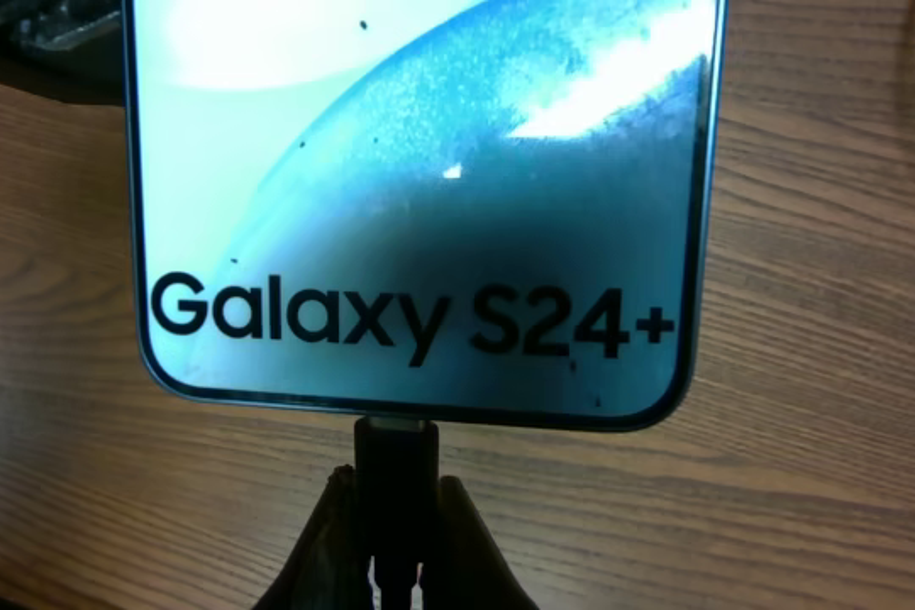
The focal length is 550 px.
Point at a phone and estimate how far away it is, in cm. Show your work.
Position in the image: (422, 163)
Opposite edges: (133, 215), (707, 215)
Size in the image = 707 − 133 = 574 px
Physical size ≈ 7.2 cm
Distance from the camera = focal length × physical size ÷ size in the image = 550 × 7.2 ÷ 574 = 6.9 cm
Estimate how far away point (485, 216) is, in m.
0.066
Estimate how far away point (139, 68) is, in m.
0.070
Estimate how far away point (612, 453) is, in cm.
26.7
